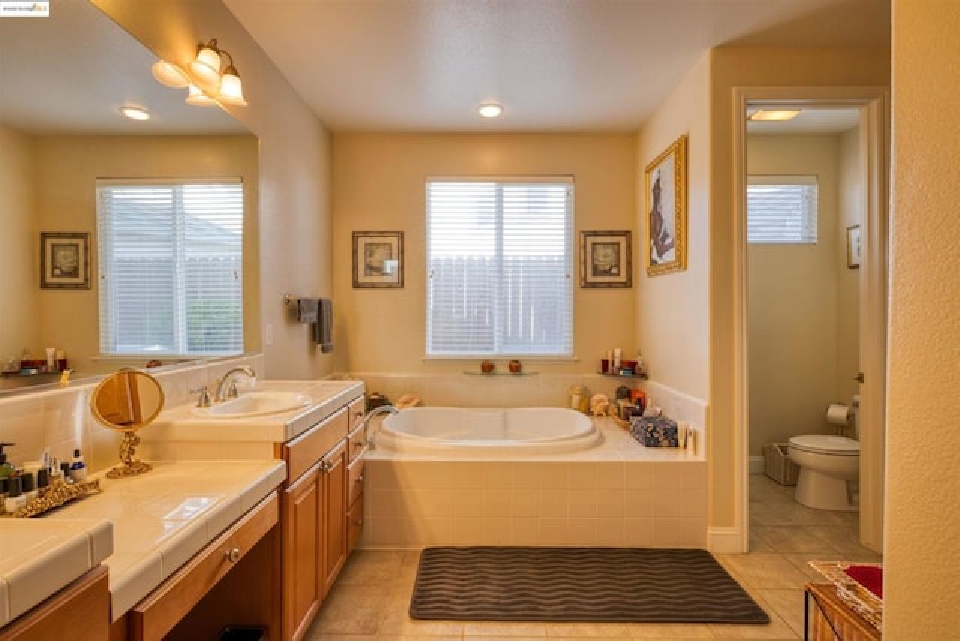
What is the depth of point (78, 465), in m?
1.143
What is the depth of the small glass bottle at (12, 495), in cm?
97.6
